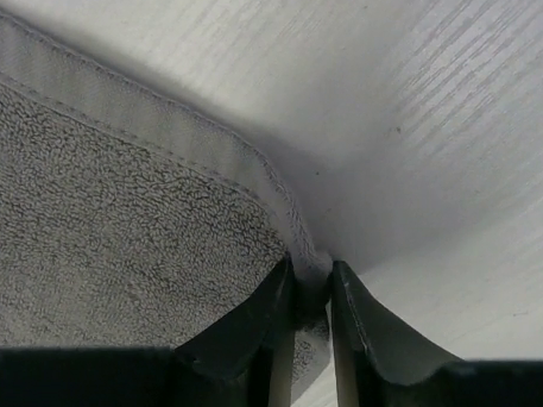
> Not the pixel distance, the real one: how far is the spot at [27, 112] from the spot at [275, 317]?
about 92 mm
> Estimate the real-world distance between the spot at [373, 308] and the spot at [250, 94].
about 64 mm
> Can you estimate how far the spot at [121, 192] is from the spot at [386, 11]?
about 89 mm
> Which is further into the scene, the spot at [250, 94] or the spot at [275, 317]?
the spot at [250, 94]
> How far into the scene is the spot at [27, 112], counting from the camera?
about 136 mm
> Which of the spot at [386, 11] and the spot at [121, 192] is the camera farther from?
the spot at [121, 192]
